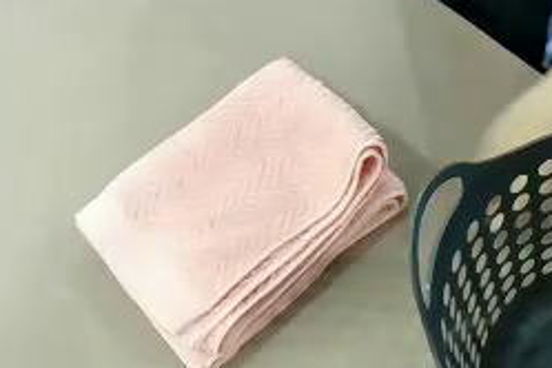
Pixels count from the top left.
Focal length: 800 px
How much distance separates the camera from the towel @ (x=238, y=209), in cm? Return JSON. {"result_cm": 67.0}
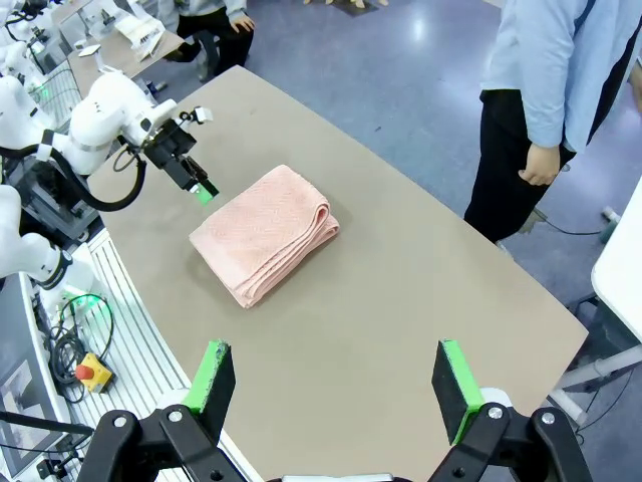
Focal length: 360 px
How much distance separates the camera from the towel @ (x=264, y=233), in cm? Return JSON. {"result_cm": 66.7}
